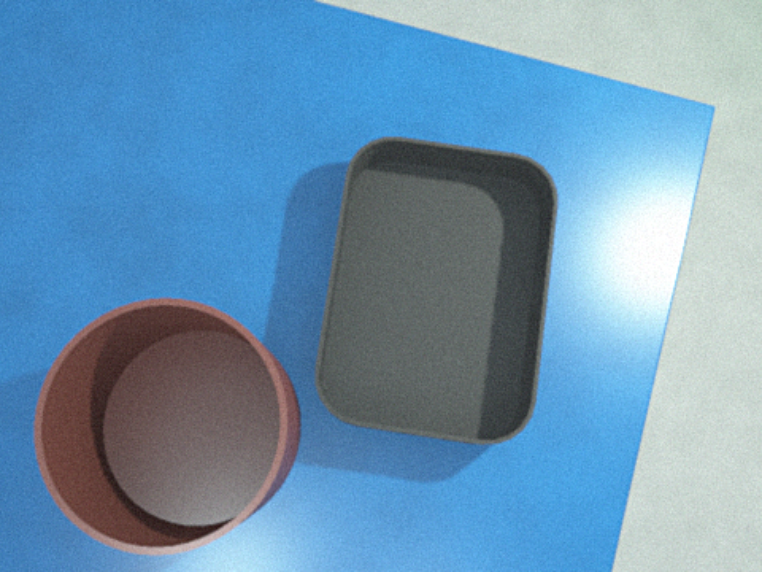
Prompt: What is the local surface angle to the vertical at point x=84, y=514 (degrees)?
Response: 1

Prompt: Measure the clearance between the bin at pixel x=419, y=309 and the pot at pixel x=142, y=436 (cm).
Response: 1.8

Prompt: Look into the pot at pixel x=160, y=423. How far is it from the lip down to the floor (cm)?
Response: 13.2

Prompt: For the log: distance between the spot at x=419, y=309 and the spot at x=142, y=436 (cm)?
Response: 24.4

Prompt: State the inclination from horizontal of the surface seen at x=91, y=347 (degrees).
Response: 90

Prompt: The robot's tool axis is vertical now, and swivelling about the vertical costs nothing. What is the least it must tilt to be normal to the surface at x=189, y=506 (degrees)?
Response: 0

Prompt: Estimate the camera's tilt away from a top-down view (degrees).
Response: 10

